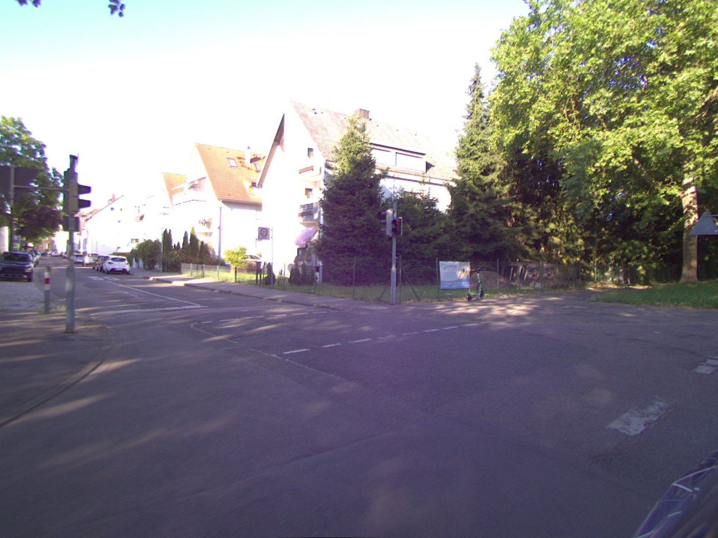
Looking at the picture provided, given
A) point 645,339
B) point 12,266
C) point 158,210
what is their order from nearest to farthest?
point 645,339
point 12,266
point 158,210

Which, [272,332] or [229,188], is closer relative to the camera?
[272,332]

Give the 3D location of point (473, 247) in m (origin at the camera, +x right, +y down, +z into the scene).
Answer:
(7.17, -1.30, 28.59)

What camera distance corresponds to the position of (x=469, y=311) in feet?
42.4

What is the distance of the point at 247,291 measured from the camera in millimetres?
19258

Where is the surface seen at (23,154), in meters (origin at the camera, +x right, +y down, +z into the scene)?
(-20.42, -6.68, 25.74)

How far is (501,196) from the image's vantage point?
1130 inches

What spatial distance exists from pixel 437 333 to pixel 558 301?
33.8 feet

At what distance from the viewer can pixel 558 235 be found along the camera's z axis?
36.5 m

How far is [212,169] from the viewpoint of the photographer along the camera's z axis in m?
44.4

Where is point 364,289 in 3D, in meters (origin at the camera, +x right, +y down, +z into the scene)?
(0.23, 0.92, 20.93)

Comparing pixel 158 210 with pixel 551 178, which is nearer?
pixel 551 178

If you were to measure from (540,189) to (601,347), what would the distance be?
2668 cm

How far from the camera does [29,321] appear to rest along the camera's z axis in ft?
30.7

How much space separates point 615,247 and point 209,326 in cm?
3537

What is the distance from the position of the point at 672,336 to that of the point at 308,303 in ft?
31.8

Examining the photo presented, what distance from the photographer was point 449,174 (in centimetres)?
3466

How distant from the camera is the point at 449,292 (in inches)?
784

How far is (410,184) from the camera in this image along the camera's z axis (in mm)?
31657

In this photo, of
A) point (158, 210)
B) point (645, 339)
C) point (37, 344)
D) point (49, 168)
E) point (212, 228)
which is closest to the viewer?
point (37, 344)

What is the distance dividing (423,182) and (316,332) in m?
20.6

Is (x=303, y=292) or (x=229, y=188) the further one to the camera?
(x=229, y=188)

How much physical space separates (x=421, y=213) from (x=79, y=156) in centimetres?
2044
